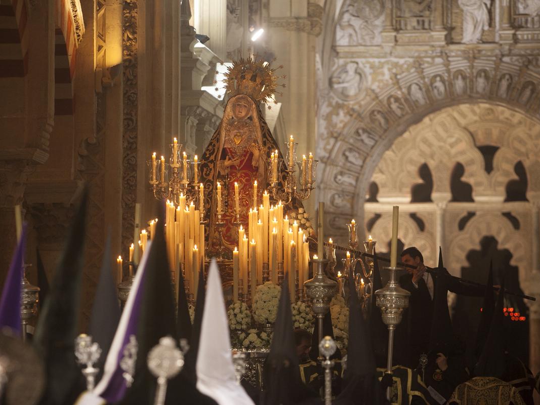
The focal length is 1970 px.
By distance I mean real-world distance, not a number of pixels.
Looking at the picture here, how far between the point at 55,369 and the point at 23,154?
9739 millimetres

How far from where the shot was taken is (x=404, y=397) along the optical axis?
11.8 metres

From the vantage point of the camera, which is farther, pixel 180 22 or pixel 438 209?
pixel 438 209

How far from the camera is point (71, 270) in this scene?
21.3 feet

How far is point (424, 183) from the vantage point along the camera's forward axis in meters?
44.9

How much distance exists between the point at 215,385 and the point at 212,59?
20.6 metres

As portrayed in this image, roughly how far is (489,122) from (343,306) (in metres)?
30.0

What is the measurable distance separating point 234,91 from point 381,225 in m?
27.4

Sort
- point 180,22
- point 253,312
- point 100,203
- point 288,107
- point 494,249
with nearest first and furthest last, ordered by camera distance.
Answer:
point 253,312 < point 100,203 < point 180,22 < point 288,107 < point 494,249

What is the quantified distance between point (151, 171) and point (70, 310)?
1121cm

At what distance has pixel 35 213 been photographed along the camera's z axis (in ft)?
63.0

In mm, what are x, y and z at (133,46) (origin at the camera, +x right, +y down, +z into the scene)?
(-1462, -1665, 21054)

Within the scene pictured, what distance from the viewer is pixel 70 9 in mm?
18893

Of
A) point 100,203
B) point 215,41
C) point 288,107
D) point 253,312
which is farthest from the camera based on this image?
point 288,107

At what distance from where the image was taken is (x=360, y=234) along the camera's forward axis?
43.0 metres

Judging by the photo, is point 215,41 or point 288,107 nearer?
point 215,41

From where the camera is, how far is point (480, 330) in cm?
1588

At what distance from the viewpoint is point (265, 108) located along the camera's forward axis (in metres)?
33.0

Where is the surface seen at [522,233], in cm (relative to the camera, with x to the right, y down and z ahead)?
(563, 68, 4398)

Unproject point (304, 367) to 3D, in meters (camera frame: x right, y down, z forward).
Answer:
(0.22, 1.03, 12.26)

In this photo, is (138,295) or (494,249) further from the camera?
(494,249)

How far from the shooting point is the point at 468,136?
146 ft

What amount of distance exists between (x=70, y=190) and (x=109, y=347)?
36.3 ft
